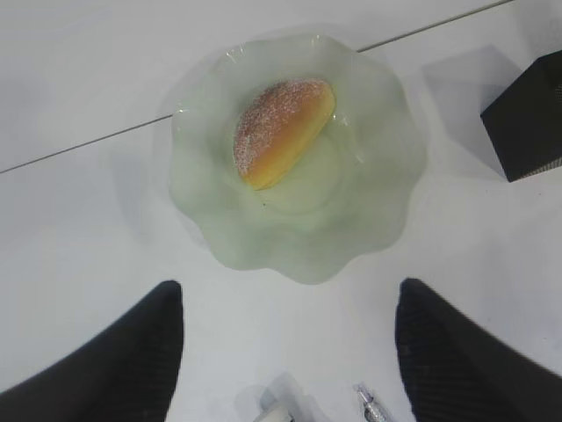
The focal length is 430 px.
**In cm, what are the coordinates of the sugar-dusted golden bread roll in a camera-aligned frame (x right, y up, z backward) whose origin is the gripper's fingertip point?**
(0.1, 9.7, -24.0)

